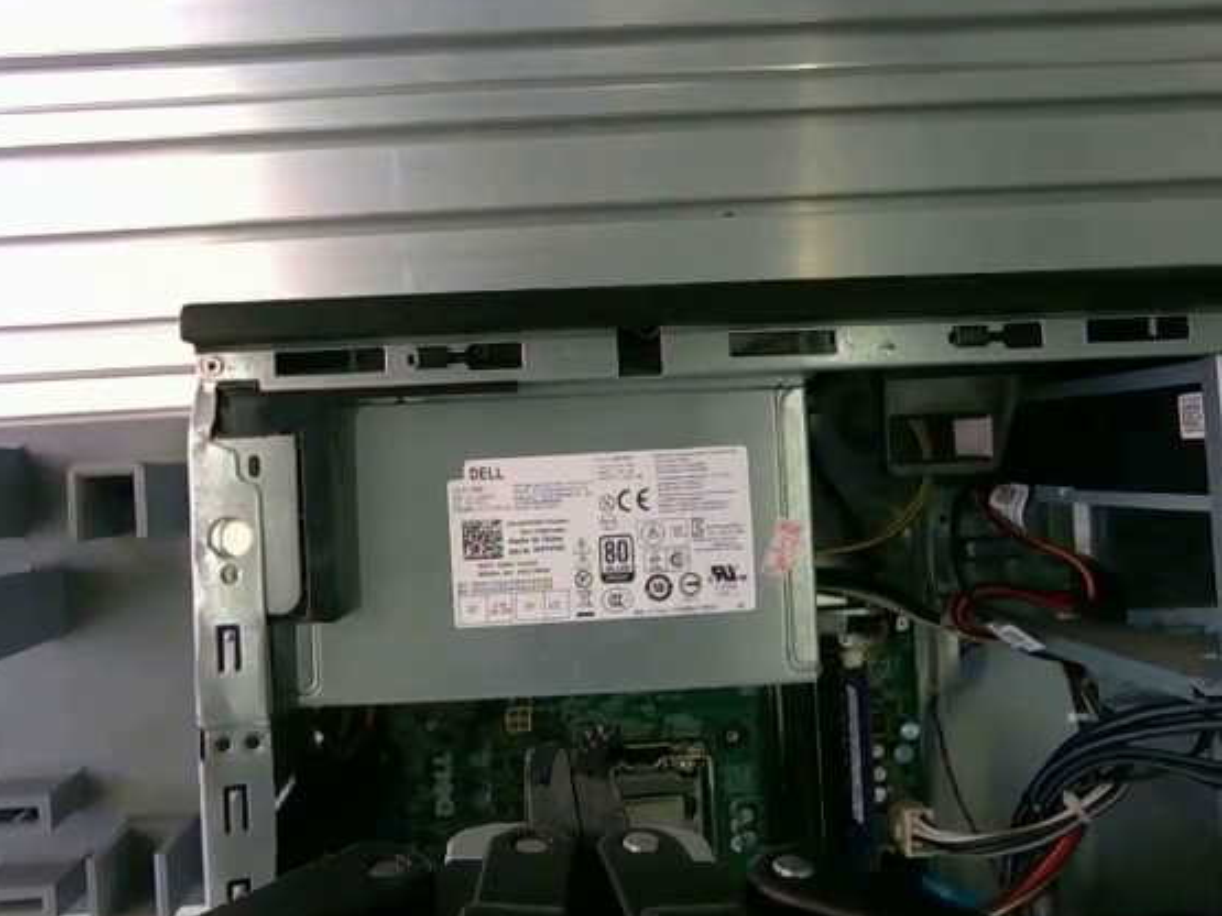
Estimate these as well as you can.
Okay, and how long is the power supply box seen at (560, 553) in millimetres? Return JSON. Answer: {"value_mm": 107}
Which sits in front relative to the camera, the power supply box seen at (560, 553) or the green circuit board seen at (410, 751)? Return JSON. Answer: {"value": "power supply box"}
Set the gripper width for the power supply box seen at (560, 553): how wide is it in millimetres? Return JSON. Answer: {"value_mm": 75}
